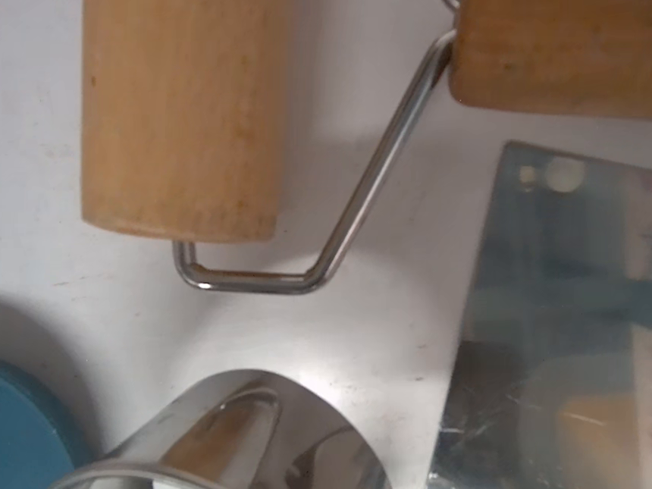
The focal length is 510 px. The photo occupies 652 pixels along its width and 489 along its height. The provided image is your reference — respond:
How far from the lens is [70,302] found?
5.79 inches

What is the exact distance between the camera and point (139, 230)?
4.12 inches

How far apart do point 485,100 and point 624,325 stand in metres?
0.063

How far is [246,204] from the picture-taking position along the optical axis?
0.104m

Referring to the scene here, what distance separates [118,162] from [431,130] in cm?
7.1

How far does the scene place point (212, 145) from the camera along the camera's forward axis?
0.330 ft

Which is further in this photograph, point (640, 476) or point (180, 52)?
point (640, 476)

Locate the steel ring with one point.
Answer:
(268, 439)

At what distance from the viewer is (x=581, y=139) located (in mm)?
122

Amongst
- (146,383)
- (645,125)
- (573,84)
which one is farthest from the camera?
(146,383)

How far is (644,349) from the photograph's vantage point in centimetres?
12.0

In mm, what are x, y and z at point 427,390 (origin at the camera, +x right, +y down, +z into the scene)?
(27, 36, 130)

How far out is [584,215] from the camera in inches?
4.80

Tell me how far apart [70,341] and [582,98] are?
0.460 ft

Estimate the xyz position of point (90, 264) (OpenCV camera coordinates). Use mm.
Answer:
(-63, 6, 145)

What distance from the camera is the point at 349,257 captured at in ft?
0.436

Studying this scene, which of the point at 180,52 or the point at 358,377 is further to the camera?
the point at 358,377
